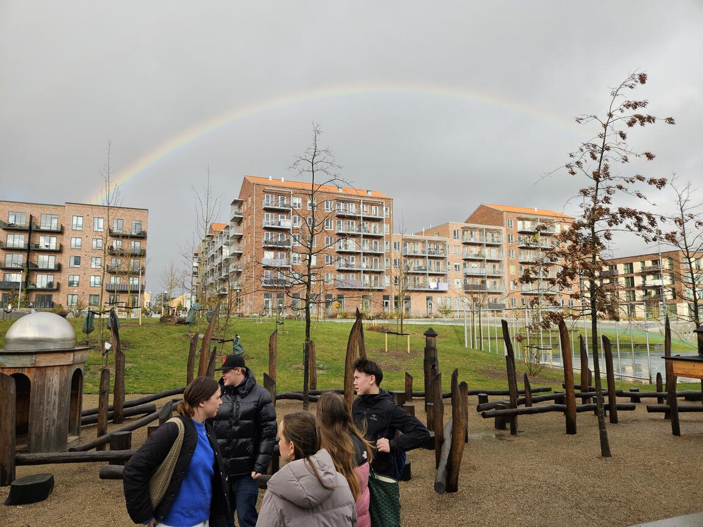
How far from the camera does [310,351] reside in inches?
471

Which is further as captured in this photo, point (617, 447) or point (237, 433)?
point (617, 447)

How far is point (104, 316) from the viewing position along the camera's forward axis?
4056cm

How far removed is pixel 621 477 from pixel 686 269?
11.8 meters

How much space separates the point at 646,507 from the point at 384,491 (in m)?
4.62

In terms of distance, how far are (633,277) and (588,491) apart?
7676 cm

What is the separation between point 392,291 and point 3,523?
187 ft

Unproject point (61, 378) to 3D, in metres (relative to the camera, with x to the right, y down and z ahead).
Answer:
(-4.76, 1.89, 7.60)

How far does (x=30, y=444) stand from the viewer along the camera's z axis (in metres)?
7.21

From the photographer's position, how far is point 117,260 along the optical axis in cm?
3728

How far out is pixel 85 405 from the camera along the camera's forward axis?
12.6 m

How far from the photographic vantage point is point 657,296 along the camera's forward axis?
23.8m

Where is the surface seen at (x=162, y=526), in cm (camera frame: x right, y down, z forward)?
(-130, 180, 316)

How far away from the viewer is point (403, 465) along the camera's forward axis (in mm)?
4195

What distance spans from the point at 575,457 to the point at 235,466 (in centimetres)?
685

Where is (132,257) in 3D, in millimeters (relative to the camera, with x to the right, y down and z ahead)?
(-27996, -818, 59031)

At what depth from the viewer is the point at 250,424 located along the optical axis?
14.7 feet

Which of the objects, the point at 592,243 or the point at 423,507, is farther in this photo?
the point at 592,243

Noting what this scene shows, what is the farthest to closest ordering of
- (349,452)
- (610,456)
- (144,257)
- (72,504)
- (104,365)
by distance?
(144,257)
(104,365)
(610,456)
(72,504)
(349,452)

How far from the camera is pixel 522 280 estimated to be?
10133 millimetres

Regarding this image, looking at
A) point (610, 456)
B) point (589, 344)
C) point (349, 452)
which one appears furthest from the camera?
point (589, 344)

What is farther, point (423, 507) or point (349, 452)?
point (423, 507)

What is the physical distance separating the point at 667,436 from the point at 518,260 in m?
69.7
